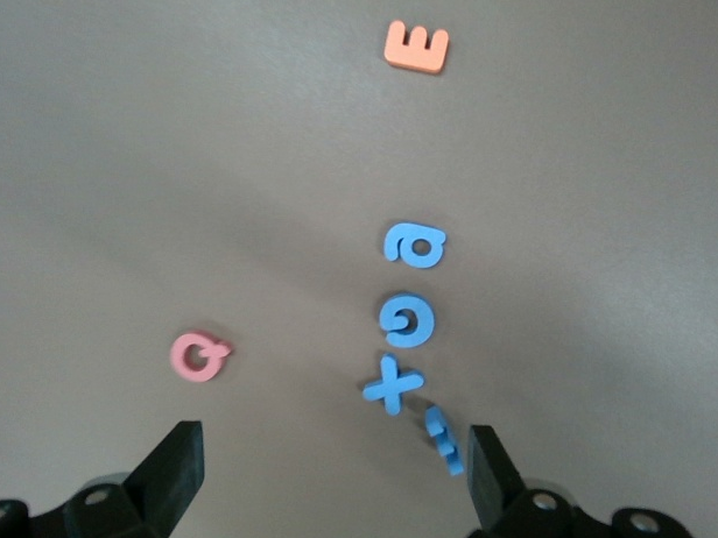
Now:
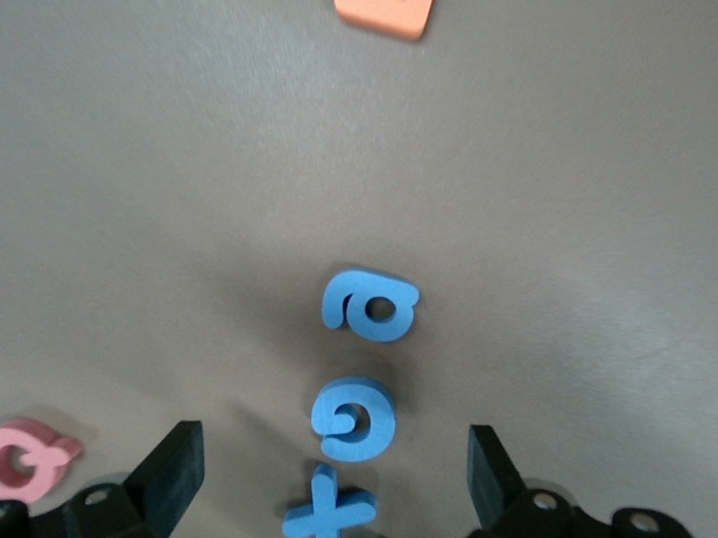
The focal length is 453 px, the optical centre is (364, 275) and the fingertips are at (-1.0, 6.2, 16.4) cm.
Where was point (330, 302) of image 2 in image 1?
[389, 243]
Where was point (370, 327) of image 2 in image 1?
[415, 259]
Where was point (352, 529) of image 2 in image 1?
[409, 394]
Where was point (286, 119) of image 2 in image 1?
[356, 129]
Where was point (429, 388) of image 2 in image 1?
[456, 299]
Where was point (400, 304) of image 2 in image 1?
[434, 243]
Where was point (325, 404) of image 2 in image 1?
[388, 311]
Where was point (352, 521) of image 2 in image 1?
[408, 387]
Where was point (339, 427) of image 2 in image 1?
[397, 325]
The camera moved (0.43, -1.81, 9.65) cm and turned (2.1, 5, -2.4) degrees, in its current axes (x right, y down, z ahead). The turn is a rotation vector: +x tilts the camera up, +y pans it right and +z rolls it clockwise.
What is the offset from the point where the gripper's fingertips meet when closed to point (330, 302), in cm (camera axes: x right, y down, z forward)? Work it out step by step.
Match in image 1: (389, 243)
Lens distortion: small
With the camera's turn undone = (389, 243) rotated by (-2.1, -5, 2.4) degrees = (350, 260)
Shift in y = 260 − 302 = -42 px
Pixels from centre = 260 − 275 = -15 px
Depth = (focal length × move down − pixels from centre × move ahead) ÷ shift = (453 × (-1.81) − (-15) × 9.65) ÷ (-42) = (-819.93 − (-144.75)) ÷ (-42) = -675.18 ÷ (-42) = 16.1 cm
Right of the camera = (x − centre x) × depth ÷ focal length = (330 − 364) × 16.1 ÷ 453 = -1.2 cm
Down from the camera = (y − centre y) × depth ÷ focal length = (302 − 275) × 16.1 ÷ 453 = 1.0 cm
Offset = (right, down, depth) − fingertips = (-1.2, 1.0, 16.1) − (-1.0, 6.2, 16.4) = (-0.2, -5.2, -0.3) cm
Between the fingers? no
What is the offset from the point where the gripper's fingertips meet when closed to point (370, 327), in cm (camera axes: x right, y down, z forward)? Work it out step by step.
Match in image 1: (415, 259)
Lens distortion: small
With the camera's turn undone = (415, 259) rotated by (-2.1, -5, 2.4) degrees = (376, 277)
Shift in y = 277 − 327 = -50 px
Pixels from centre = 277 − 275 = 2 px
Depth = (focal length × move down − pixels from centre × move ahead) ÷ shift = (453 × (-1.81) − 2 × 9.65) ÷ (-50) = (-819.93 − 19.3) ÷ (-50) = -839.23 ÷ (-50) = 16.8 cm
Right of the camera = (x − centre x) × depth ÷ focal length = (370 − 364) × 16.8 ÷ 453 = 0.2 cm
Down from the camera = (y − centre y) × depth ÷ focal length = (327 − 275) × 16.8 ÷ 453 = 1.9 cm
Offset = (right, down, depth) − fingertips = (0.2, 1.9, 16.8) − (-1.0, 6.2, 16.4) = (1.2, -4.3, 0.4) cm
Between the fingers? no
